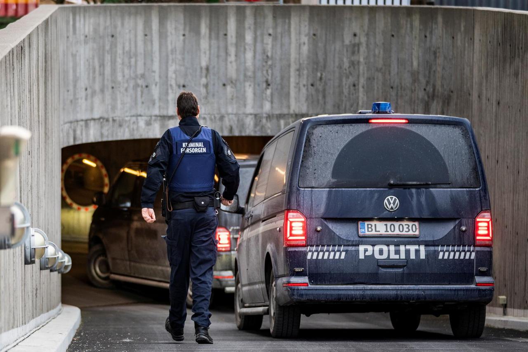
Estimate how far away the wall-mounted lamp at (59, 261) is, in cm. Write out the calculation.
Endpoints: (60, 249), (51, 271)
Real size: about 23.7 cm
Apparent size = sqrt((60 - 51)^2 + (271 - 249)^2) = 24 px
Focal length: about 1960 px
Depth = focal length * real size / apparent size = 1960 * 23.7 / 24 = 1935.5 cm
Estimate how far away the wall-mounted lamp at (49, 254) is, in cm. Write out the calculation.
Endpoints: (54, 243), (41, 270)
Real size: about 25.1 cm
Apparent size = sqrt((54 - 41)^2 + (270 - 243)^2) = 30 px
Depth = focal length * real size / apparent size = 1960 * 25.1 / 30 = 1639.9 cm
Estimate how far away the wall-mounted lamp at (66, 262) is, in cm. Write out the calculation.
Endpoints: (67, 253), (61, 273)
Real size: about 21.0 cm
Apparent size = sqrt((67 - 61)^2 + (273 - 253)^2) = 21 px
Depth = focal length * real size / apparent size = 1960 * 21.0 / 21 = 1960.0 cm
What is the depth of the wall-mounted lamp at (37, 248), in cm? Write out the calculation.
Endpoints: (40, 229), (28, 264)
Real size: about 27.3 cm
Apparent size = sqrt((40 - 28)^2 + (264 - 229)^2) = 37 px
Depth = focal length * real size / apparent size = 1960 * 27.3 / 37 = 1446.2 cm
